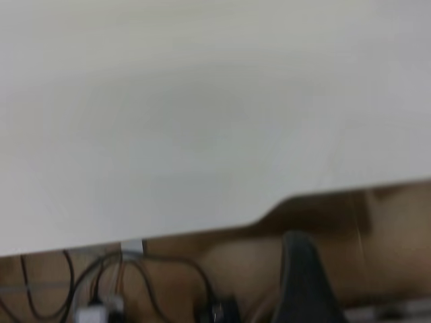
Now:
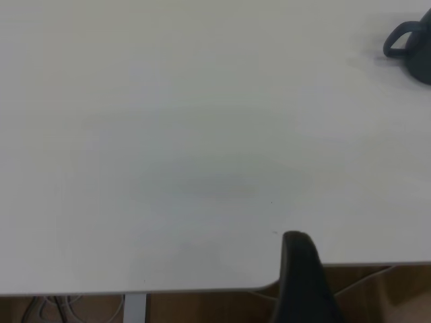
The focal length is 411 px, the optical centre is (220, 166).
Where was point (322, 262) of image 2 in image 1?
[310, 189]
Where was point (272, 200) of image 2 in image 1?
[254, 131]
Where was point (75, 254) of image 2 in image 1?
[53, 207]
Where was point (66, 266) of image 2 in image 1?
[45, 221]
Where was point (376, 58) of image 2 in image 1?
out of view
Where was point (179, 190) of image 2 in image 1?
[153, 129]
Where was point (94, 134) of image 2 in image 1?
[50, 73]
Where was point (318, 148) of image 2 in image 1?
[300, 67]
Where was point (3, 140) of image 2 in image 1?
out of view
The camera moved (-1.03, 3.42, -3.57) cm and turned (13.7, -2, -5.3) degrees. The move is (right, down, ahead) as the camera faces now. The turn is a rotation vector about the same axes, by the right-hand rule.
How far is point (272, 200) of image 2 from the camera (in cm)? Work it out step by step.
Match in image 1: (254, 131)
Lens distortion: small
Without the rotation = (254, 131) rotated by (-13.7, 2, 5.3) degrees = (267, 234)
Disparity in y = 234 - 200 = 34 px
Pixels from centre = 234 - 166 = 68 px
Depth = (focal length * move down - pixels from centre * move ahead) / disparity = (411 * 3.42 - 68 * (-3.57)) / 34 = (1405.62 - (-242.76)) / 34 = 1648.38 / 34 = 48.5 cm
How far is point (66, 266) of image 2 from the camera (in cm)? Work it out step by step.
Match in image 1: (45, 221)
Lens distortion: small
Without the rotation = (45, 221) rotated by (-13.7, 2, 5.3) degrees = (43, 308)
Disparity in y = 308 - 266 = 42 px
Pixels from centre = 308 - 166 = 142 px
Depth = (focal length * move down - pixels from centre * move ahead) / disparity = (411 * 3.42 - 142 * (-3.57)) / 42 = (1405.62 - (-506.94)) / 42 = 1912.56 / 42 = 45.5 cm
